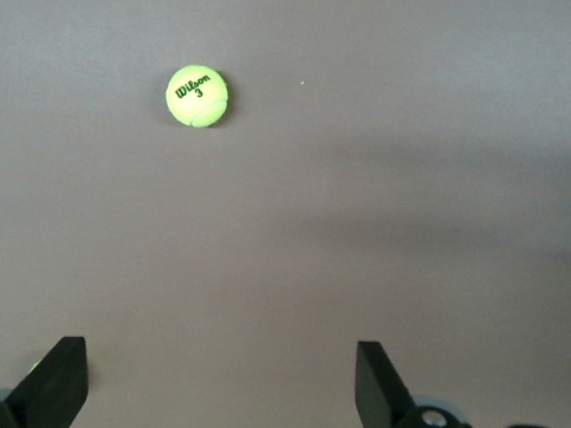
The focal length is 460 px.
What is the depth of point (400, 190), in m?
0.566
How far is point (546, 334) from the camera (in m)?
0.599
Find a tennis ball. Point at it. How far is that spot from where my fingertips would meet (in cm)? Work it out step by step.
Where the fingertips would meet: at (222, 366), depth ~ 16.4 cm
Tennis ball: at (195, 92), depth ~ 49.2 cm
Forward = object depth - fingertip depth = 49.2 - 16.4 = 32.8 cm
Right of the fingertips ~ -4.9 cm
Down from the fingertips ~ -17.0 cm
Total distance = sqrt(forward**2 + right**2 + down**2) = sqrt(32.8**2 + (-4.9)**2 + (-17.0)**2) = 37.3 cm
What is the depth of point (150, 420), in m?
0.644
